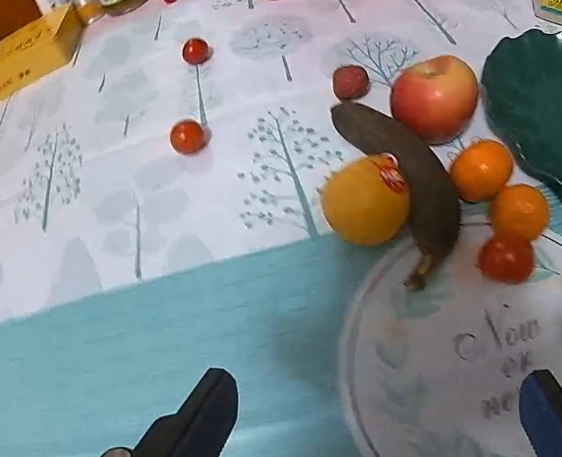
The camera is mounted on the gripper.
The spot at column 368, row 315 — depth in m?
0.245 m
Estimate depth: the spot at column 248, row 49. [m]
0.401 m
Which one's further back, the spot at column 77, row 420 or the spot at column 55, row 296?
the spot at column 55, row 296
